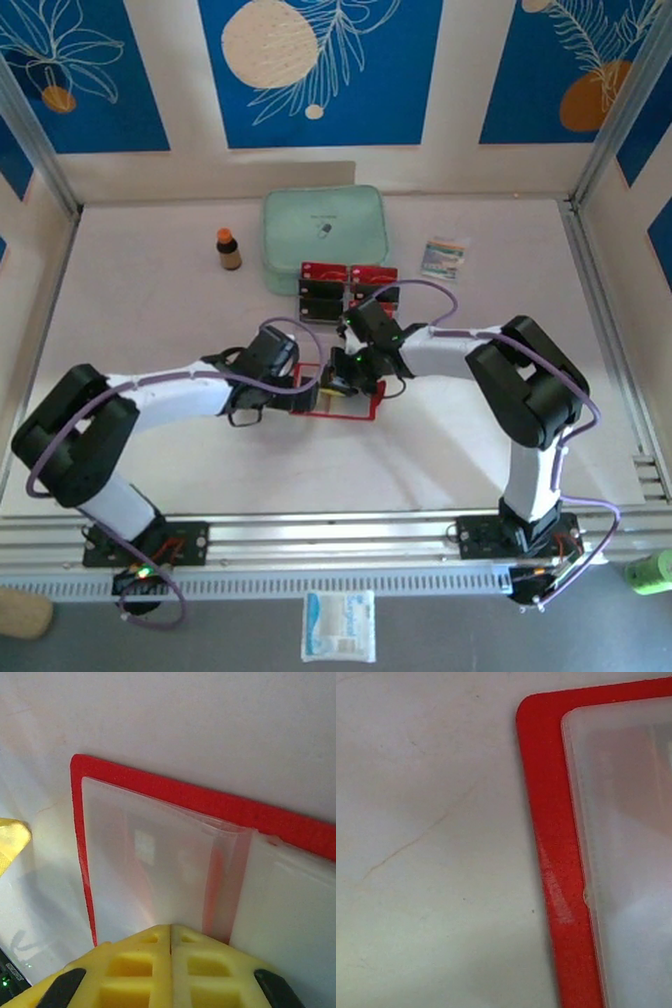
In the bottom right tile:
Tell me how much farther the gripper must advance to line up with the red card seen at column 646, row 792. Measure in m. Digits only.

0.03

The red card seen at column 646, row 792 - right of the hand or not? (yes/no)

Yes

